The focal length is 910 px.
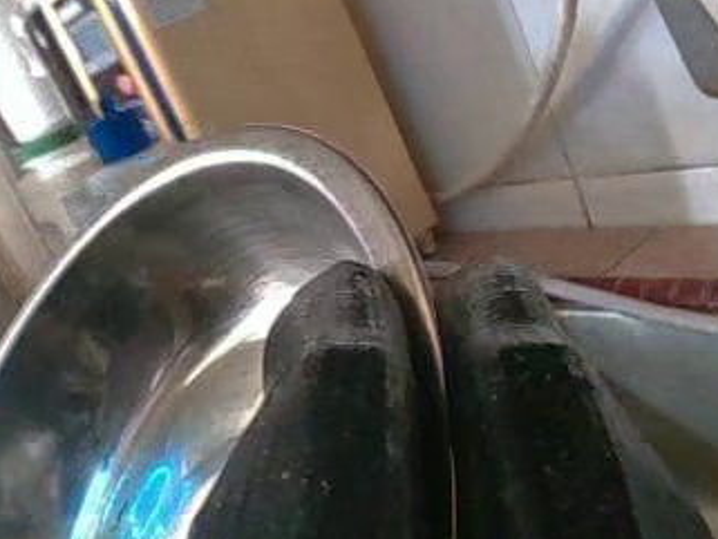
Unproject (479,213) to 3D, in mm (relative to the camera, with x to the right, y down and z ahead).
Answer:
(88, -41, 664)

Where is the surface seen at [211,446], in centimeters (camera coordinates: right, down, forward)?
(-3.0, 3.6, 18.3)

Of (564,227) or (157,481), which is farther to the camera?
(564,227)

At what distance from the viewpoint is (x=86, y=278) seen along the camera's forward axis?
0.603 ft

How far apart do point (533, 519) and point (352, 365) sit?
0.019 meters

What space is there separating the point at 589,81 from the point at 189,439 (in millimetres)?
414

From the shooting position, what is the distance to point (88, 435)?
19.7 centimetres

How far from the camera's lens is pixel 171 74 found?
0.537 meters

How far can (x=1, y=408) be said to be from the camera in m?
0.193

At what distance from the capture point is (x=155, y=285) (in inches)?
7.26

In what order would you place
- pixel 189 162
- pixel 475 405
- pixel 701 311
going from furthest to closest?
pixel 701 311
pixel 189 162
pixel 475 405

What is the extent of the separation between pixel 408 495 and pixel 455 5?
1.814 ft

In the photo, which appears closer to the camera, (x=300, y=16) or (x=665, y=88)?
(x=665, y=88)

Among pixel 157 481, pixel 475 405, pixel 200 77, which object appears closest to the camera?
pixel 475 405

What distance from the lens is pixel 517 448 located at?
67 mm

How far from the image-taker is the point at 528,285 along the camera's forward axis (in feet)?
0.316

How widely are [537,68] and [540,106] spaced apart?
0.026 metres

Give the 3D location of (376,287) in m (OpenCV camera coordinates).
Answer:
(0.002, 0.002, 0.092)

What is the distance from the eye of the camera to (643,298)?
1.573ft

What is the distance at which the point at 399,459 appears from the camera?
6.6 cm

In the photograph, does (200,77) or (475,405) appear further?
(200,77)

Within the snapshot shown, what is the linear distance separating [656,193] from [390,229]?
0.471 meters

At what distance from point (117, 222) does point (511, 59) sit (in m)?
0.439
